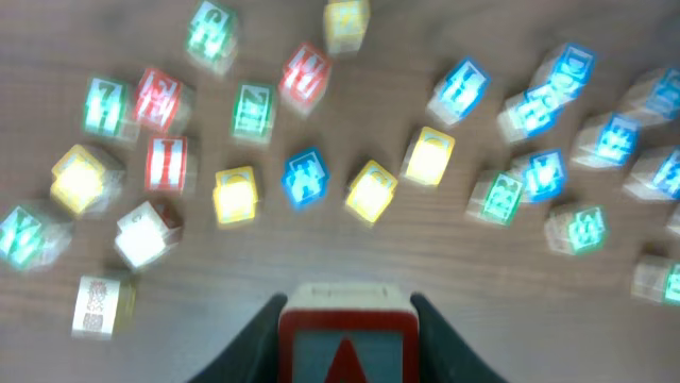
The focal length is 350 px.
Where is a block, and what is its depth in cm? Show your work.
Position in the image: (430, 149)
Edge pixels: (408, 149), (446, 164)
Apparent size = √((446 - 408)² + (164 - 149)²) = 41 px
Physical size ≈ 3.5 cm
Distance = focal length × physical size / apparent size = 350 × 3.5 / 41 = 29.9 cm
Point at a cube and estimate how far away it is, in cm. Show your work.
Position in the image: (374, 184)
Edge pixels: (354, 179), (387, 206)
Apparent size = √((387 - 354)² + (206 - 179)²) = 43 px
Physical size ≈ 3.5 cm
Distance = focal length × physical size / apparent size = 350 × 3.5 / 43 = 28.5 cm
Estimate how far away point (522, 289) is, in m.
0.327
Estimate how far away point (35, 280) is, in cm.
29.4
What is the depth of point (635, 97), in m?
0.322
